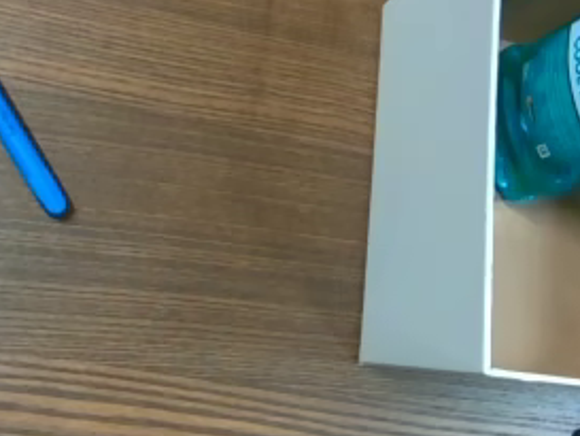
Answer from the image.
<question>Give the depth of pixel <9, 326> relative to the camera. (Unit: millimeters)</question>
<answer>282 mm.</answer>
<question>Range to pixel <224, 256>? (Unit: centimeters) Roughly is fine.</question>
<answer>32 cm.</answer>
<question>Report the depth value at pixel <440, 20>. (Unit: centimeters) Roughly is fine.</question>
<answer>30 cm.</answer>
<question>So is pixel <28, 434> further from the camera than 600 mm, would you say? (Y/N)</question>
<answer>N.</answer>
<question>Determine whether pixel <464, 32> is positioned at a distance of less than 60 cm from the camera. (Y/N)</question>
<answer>Y.</answer>
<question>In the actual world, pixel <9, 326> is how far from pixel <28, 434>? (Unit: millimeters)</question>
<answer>45 mm.</answer>
